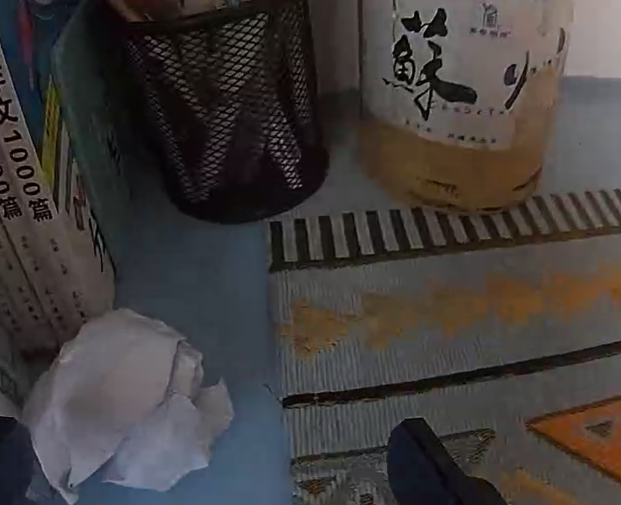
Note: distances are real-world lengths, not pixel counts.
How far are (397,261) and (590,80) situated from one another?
8.16 inches

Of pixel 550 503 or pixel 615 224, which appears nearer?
pixel 550 503

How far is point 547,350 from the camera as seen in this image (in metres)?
0.179

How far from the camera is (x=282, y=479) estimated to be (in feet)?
0.486

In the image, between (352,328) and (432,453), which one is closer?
(432,453)

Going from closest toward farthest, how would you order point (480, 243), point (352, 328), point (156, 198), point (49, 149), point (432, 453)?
point (432, 453) → point (49, 149) → point (352, 328) → point (480, 243) → point (156, 198)

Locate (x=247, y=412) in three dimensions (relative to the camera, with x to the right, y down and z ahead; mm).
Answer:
(-19, 51, 164)

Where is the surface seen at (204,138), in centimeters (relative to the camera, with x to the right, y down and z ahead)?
(-4.1, -4.6, 20.7)

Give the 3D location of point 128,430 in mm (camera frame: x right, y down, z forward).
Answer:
(-44, 44, 121)

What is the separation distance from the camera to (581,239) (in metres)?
0.219

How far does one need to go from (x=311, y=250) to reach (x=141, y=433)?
0.112 metres

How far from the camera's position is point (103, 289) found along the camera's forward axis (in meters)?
0.180

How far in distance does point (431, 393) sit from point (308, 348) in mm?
45

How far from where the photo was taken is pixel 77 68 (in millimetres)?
158

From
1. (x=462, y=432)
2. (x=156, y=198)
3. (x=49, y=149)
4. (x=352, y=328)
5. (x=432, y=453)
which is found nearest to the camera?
(x=432, y=453)

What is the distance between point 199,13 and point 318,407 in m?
0.138

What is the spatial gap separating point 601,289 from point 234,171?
0.164 m

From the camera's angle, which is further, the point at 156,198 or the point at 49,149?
the point at 156,198

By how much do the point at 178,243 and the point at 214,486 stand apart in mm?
109

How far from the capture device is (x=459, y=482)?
88 mm

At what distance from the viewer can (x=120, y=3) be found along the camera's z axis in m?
0.167

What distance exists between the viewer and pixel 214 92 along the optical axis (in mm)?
192

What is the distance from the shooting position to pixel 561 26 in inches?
6.95
